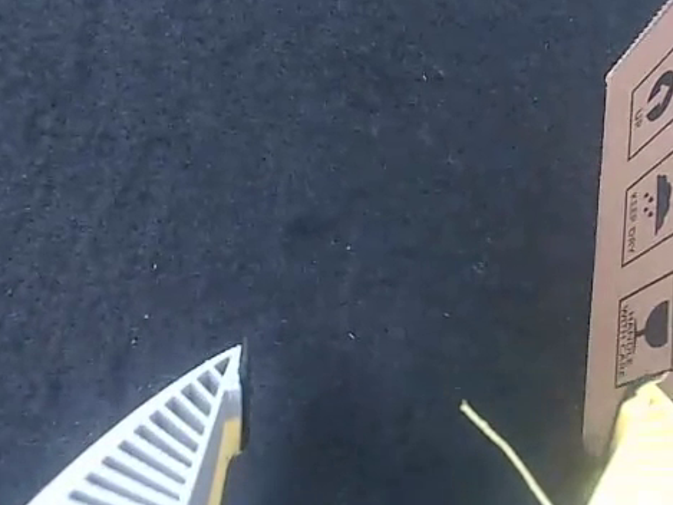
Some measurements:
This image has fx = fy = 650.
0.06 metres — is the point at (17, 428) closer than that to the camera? No.
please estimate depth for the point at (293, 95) 0.18 metres.
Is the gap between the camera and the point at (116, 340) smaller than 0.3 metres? Yes.
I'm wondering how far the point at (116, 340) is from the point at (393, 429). 0.07 metres.
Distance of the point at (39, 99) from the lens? 0.17 metres.
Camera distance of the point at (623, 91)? 0.18 metres.
